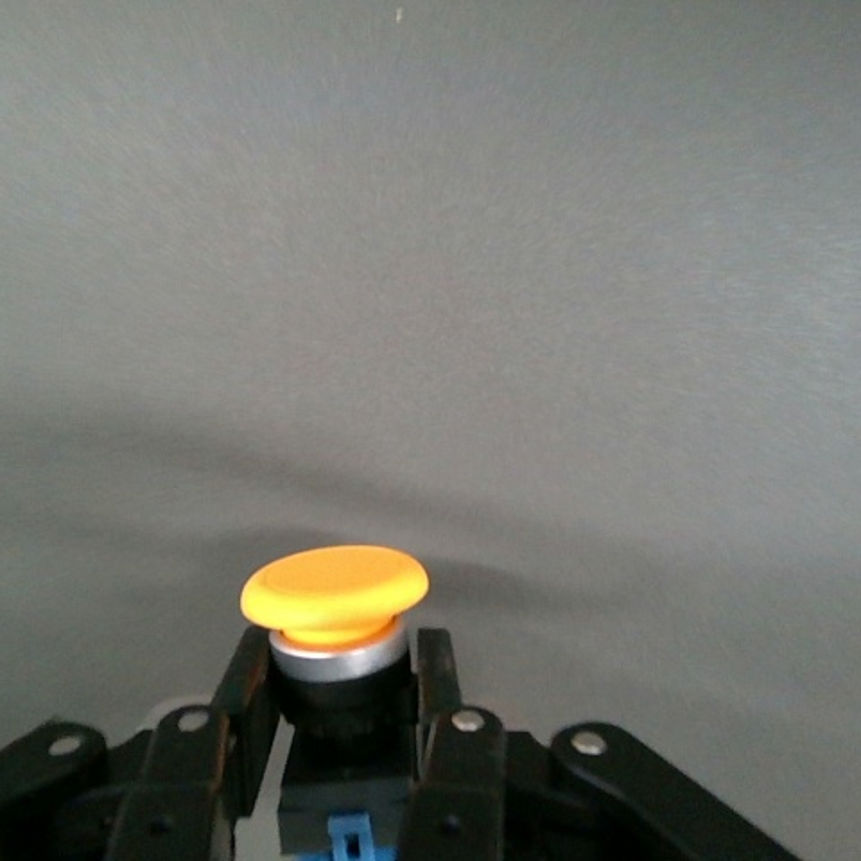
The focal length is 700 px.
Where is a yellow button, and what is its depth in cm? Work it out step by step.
Location: (330, 600)
Opposite edges: (241, 598), (420, 598)
Span in pixels = 420 − 241 = 179 px
True span ≈ 3.8 cm
Depth = focal length × true span ÷ span in pixels = 700 × 3.8 ÷ 179 = 14.9 cm
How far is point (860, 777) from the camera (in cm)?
19.4
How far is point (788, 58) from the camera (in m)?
0.176
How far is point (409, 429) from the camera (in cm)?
19.3
